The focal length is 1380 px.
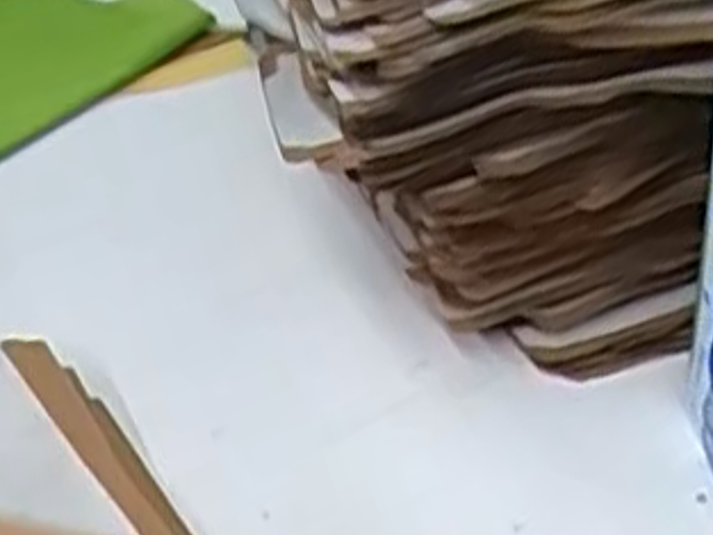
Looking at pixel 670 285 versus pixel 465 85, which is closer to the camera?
pixel 465 85

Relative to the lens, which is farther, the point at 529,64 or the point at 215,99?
the point at 215,99

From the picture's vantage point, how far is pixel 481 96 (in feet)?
1.610

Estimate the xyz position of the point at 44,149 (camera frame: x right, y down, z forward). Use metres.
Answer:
(-0.154, -0.059, 0.683)

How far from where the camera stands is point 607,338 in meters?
0.532

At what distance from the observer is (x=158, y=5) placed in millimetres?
775

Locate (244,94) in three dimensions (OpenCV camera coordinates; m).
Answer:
(-0.059, -0.092, 0.732)

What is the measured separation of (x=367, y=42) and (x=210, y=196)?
0.285 meters

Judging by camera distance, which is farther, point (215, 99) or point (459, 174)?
point (215, 99)

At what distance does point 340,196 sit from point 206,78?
0.327ft

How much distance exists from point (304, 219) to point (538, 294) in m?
0.285

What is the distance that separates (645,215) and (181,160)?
0.291m

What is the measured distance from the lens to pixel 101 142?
2.355 ft

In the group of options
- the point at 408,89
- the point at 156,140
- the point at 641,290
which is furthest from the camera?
the point at 156,140

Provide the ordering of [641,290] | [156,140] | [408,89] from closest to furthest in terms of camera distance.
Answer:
[408,89] < [641,290] < [156,140]

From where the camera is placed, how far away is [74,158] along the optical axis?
2.313 feet

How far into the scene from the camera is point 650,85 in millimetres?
494

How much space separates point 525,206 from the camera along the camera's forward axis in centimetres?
51.3

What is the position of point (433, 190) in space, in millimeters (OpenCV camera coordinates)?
(29, -29, 507)

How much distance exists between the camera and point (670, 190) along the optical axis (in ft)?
1.724

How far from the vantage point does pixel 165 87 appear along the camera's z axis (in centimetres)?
74.1

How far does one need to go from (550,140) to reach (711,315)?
0.298ft

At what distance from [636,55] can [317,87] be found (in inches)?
4.66
